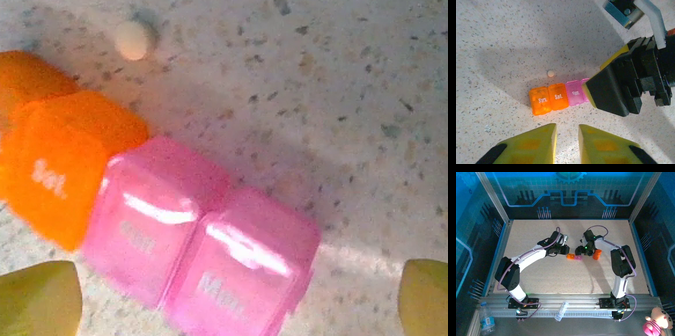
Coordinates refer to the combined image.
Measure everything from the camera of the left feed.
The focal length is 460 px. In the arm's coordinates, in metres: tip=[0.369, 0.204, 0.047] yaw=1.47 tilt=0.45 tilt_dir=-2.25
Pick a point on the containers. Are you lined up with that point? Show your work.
Containers: pixel (138, 220)
Spot straight below the gripper: (263, 248)
Error right in the image ≈ -0.033 m
Error up in the image ≈ 0.003 m
Image right, in the arm's axes = (cos(yaw), sin(yaw)) = (cos(1.47), sin(1.47)) = (0.101, 0.995)
Image up, in the arm's axes = (-sin(yaw), cos(yaw)) = (-0.995, 0.101)
Move = error right × image right + error up × image up = -0.033 × (0.101, 0.995) + 0.003 × (-0.995, 0.101) = (-0.006, -0.033) m
Target = tip + move = (0.369, 0.204) + (-0.006, -0.033) = (0.363, 0.171) m
Length of the move = √((-0.006)² + (-0.033)²) = 0.034 m
Lined up (within 0.02 m)? 0.034 ≥ 0.02, so no
